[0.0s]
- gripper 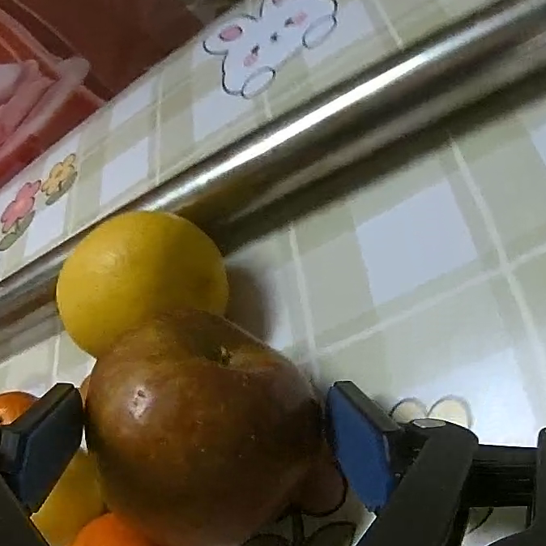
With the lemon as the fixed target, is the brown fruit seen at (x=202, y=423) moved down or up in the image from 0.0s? up
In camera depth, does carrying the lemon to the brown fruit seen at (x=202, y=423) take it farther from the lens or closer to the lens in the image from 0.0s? closer
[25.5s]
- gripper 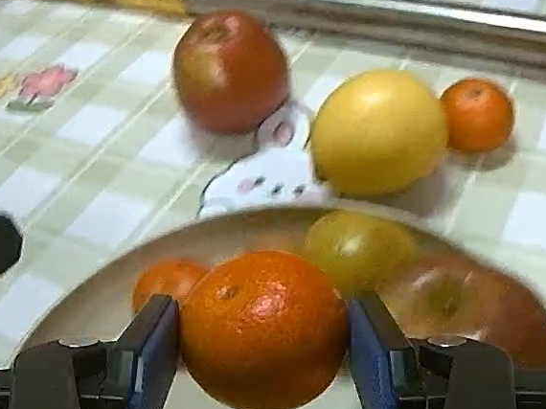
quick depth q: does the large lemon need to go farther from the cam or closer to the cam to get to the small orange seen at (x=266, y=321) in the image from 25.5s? closer
